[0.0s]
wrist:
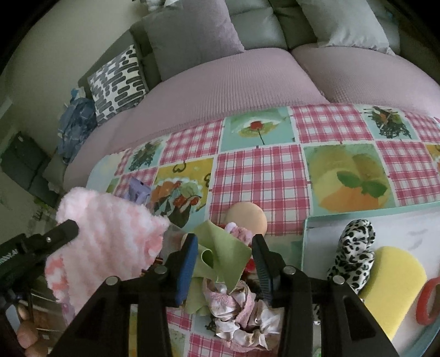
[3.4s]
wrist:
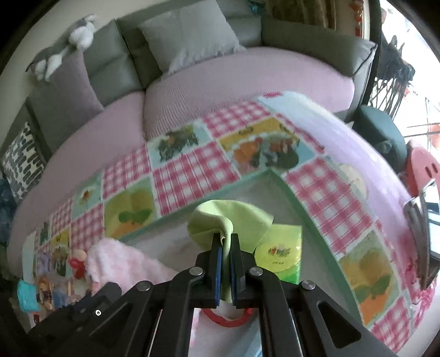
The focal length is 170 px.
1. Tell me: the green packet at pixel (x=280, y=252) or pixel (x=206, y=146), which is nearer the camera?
green packet at pixel (x=280, y=252)
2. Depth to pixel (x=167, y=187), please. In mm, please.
251
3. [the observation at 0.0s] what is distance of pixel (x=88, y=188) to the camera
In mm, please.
403
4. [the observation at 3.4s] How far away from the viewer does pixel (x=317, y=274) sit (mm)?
143
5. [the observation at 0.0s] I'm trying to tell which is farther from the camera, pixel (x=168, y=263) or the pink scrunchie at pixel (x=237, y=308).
pink scrunchie at pixel (x=237, y=308)
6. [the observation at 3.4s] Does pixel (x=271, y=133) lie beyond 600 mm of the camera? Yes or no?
no
